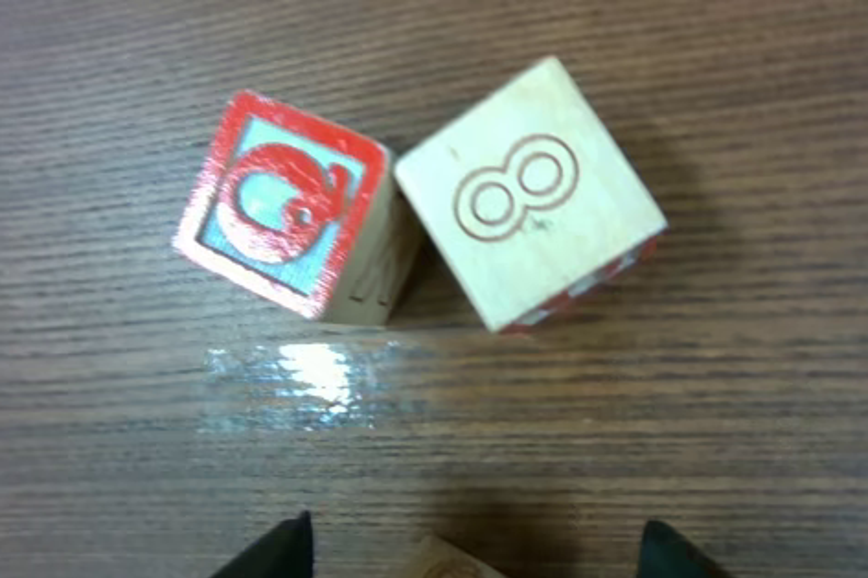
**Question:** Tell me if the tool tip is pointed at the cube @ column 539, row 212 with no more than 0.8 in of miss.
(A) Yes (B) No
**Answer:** B

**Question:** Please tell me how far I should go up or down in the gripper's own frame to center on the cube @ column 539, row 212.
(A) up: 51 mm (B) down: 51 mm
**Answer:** A

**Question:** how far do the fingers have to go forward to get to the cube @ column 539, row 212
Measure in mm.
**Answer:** 13 mm

